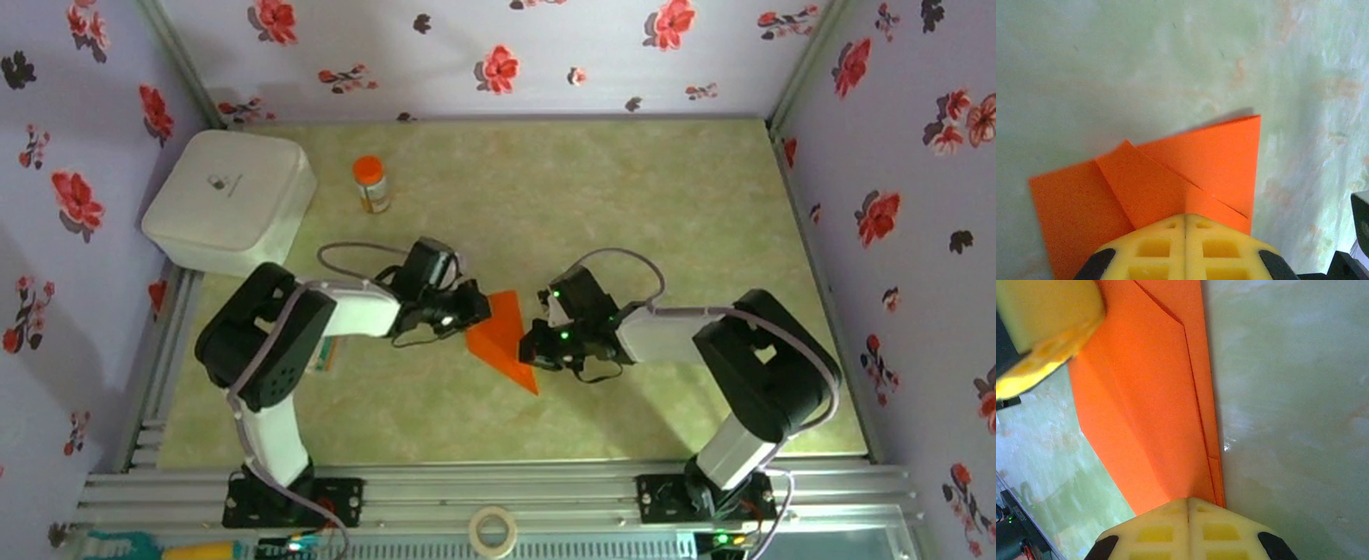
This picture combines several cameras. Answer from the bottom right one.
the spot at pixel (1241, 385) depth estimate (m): 0.07
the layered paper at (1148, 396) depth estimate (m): 0.09
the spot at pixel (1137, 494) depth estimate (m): 0.12
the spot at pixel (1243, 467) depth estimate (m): 0.07
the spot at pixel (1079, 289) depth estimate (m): 0.09
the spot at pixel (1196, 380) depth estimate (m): 0.07
